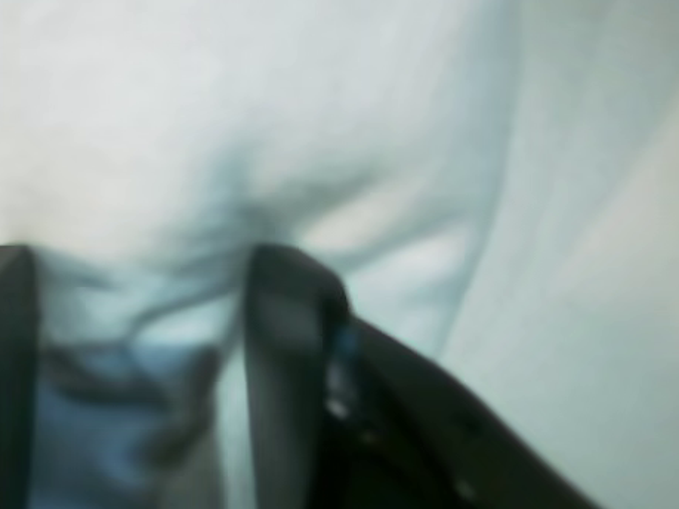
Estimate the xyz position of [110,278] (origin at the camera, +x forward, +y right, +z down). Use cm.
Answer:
(11.0, -3.2, 0.3)

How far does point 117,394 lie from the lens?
0.368 feet

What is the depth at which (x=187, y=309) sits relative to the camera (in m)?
0.114

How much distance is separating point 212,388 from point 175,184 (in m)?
0.030

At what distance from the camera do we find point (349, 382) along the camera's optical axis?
0.280 feet

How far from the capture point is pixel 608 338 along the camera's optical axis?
0.164m

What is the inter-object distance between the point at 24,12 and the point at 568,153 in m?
0.104

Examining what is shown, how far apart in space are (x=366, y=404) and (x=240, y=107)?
48 mm

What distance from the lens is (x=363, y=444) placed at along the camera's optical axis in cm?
8.1

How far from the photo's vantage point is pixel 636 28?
0.566 feet

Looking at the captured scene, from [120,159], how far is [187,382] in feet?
0.107

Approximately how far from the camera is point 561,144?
0.169 m

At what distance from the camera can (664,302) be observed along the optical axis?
0.541 feet

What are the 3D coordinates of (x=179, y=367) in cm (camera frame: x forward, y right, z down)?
(11.4, -2.3, 1.6)

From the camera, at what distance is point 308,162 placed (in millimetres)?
115

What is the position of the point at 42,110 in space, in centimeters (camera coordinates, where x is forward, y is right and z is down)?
(11.1, -4.2, -2.0)
